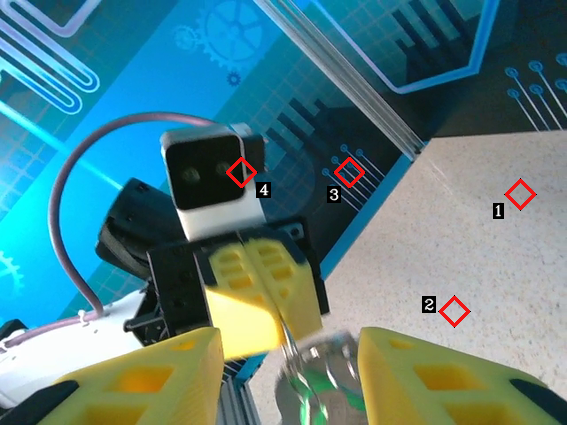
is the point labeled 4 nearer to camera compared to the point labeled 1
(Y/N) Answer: Y
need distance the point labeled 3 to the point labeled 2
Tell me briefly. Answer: 0.451 meters
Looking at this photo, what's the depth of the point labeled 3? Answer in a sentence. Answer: It's roughly 0.856 meters from the lens.
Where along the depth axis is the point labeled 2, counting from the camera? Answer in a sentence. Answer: I'd say 0.483 meters.
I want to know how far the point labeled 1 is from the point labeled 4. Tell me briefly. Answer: Looks like 0.496 meters.
